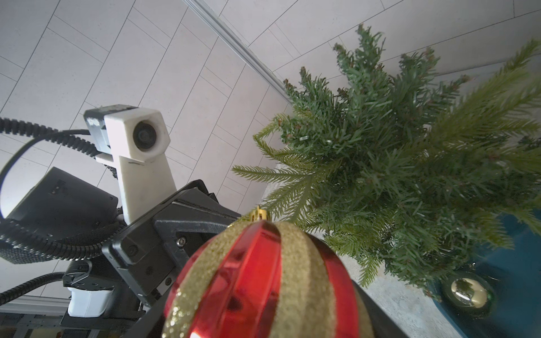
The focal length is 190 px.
The actual distance between the spot at pixel (188, 216) and the spot at pixel (426, 62) is close to 25 cm.
The actual distance between the spot at pixel (240, 260) and the spot at pixel (139, 220) is close to 14 cm.
The actual distance between the spot at pixel (403, 293) and the spot at pixel (107, 111) is close to 52 cm.
The distance from the camera to the spot at pixel (188, 216) comes out to 16 cm.
Looking at the spot at pixel (139, 220) and the spot at pixel (240, 260), the one further back is the spot at pixel (139, 220).
Measured from the camera, the spot at pixel (449, 236) is 21 cm away.
